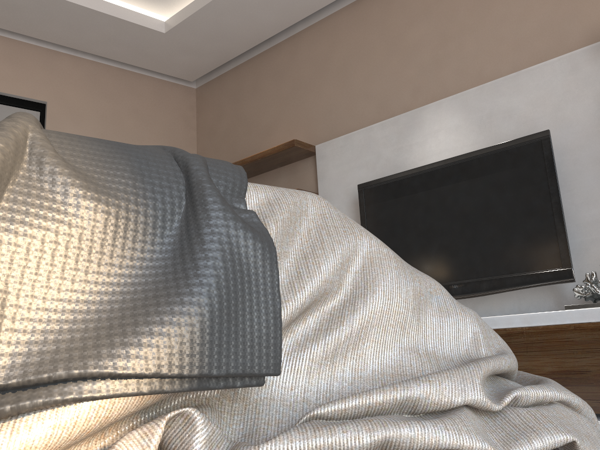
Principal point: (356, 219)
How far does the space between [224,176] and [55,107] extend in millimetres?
3702

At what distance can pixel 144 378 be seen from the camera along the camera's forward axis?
1.26 ft

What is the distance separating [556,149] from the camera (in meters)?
2.44

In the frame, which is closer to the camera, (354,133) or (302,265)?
(302,265)

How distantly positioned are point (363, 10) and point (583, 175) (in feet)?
5.97

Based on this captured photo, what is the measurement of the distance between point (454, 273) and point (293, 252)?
2.04 metres

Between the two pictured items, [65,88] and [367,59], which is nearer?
[367,59]

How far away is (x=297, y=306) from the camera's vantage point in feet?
1.73

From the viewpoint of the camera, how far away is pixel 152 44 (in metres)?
3.71

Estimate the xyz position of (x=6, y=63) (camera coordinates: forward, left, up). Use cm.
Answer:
(346, 235, 105)

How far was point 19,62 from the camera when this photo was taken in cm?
351

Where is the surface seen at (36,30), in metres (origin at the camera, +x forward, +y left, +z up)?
(3.44, 2.14, 1.27)

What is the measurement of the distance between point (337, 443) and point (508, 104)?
2457mm

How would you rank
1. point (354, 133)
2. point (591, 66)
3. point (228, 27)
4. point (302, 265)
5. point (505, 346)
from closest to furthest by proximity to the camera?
point (302, 265)
point (505, 346)
point (591, 66)
point (354, 133)
point (228, 27)

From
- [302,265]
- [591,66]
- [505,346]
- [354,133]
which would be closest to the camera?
[302,265]

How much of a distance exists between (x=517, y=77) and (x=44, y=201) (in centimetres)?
254

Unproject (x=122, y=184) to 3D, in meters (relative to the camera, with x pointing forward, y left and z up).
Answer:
(0.46, 0.21, 0.03)

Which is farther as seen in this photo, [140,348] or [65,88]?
[65,88]

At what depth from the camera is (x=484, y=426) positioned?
19.8 inches

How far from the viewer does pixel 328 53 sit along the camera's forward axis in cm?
350

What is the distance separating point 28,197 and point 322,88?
3.21 metres

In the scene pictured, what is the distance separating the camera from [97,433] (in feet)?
1.32

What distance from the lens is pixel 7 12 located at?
324 centimetres
